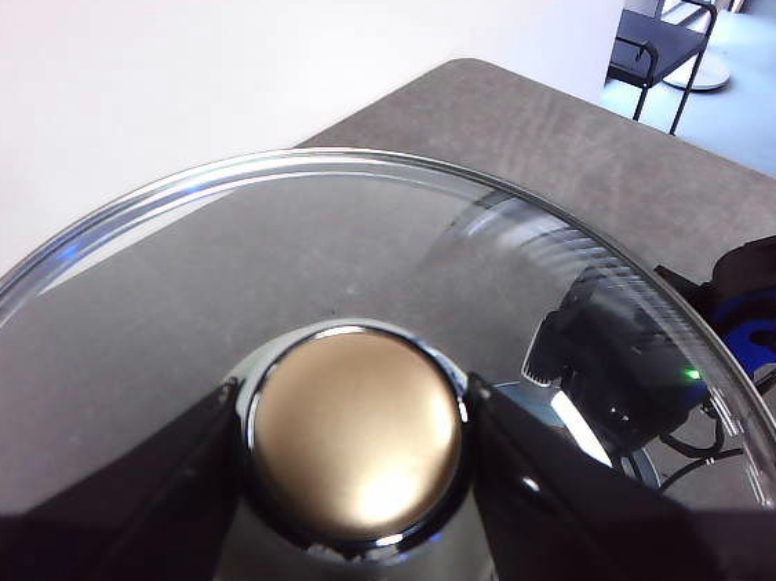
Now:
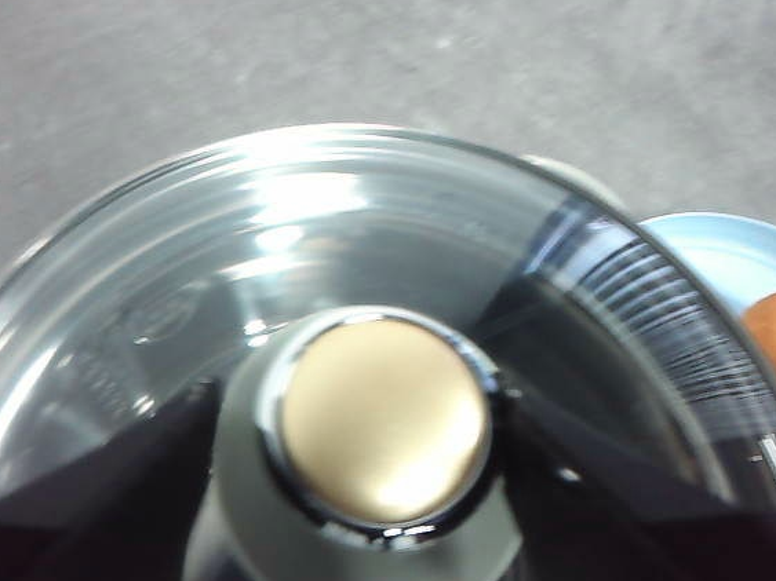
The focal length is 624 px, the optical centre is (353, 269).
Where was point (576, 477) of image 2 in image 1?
on the gripper
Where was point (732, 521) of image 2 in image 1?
on the gripper
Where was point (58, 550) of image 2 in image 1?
on the gripper
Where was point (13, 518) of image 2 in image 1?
on the gripper
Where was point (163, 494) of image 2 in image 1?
on the gripper
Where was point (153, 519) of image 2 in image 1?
on the gripper
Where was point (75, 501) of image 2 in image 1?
on the gripper
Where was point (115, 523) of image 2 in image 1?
on the gripper
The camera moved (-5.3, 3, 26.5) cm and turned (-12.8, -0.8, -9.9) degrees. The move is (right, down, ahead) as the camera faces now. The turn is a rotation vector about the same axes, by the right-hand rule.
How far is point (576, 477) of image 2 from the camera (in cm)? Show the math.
Match in image 1: it moves with the camera, so can't triangulate
Depth ≈ 9.2 cm
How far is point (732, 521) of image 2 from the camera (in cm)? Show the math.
Match in image 1: it moves with the camera, so can't triangulate
Depth ≈ 6.2 cm
